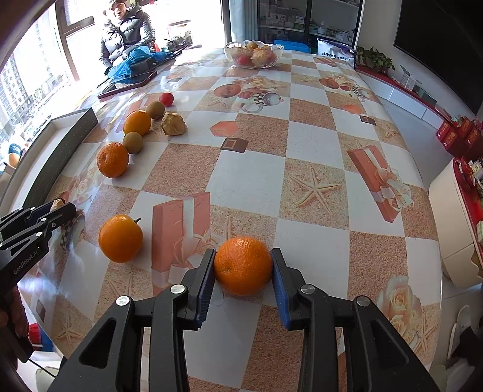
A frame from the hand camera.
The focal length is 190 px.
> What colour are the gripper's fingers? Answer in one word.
Black
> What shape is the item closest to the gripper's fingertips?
It is round, like a ball.
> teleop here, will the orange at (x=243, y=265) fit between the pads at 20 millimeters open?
no
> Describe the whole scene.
A black gripper reaches over a long table covered with a checked, shell-patterned cloth, with a round orange fruit near its fingers. More fruit and other small round items are scattered along the left side of the table, and a bowl of round items sits at the far end. A person and some windows are visible in the background.
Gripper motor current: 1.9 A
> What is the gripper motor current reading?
1.9 A
